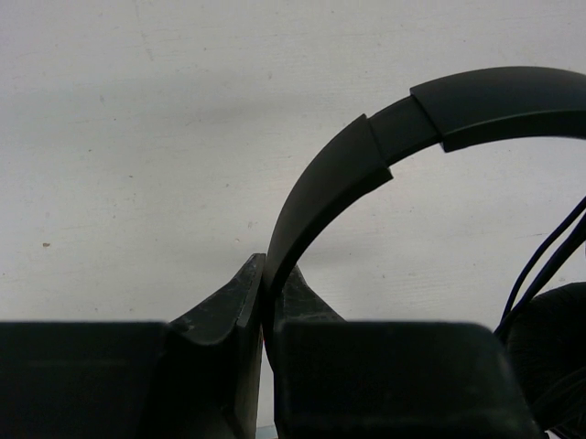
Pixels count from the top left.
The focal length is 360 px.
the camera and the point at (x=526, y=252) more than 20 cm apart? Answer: Yes.
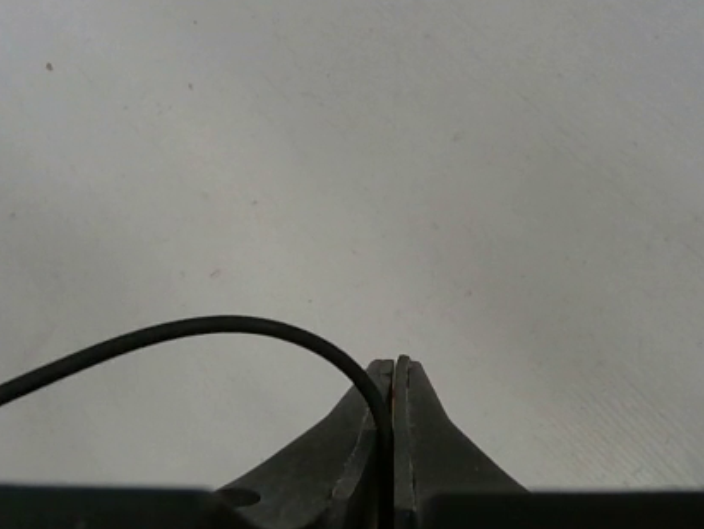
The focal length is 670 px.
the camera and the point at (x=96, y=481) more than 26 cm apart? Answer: Yes.
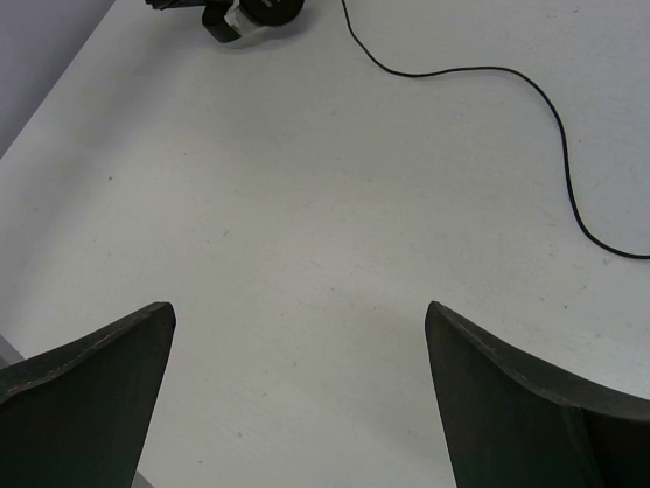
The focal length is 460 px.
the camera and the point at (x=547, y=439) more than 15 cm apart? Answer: No.
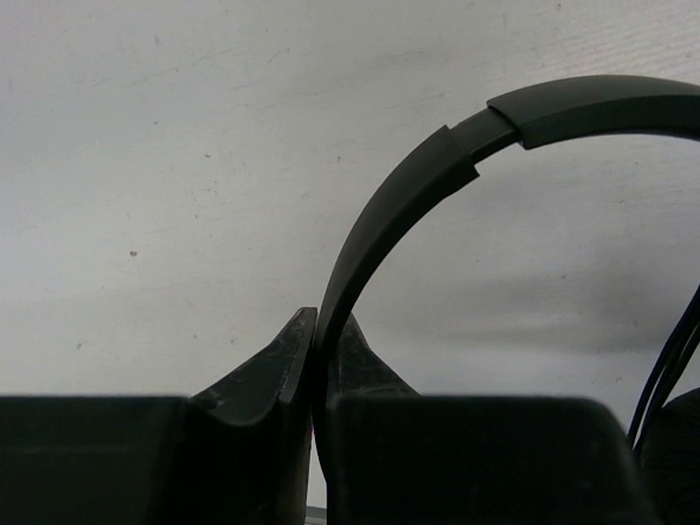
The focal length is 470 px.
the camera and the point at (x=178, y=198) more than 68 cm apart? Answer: No.
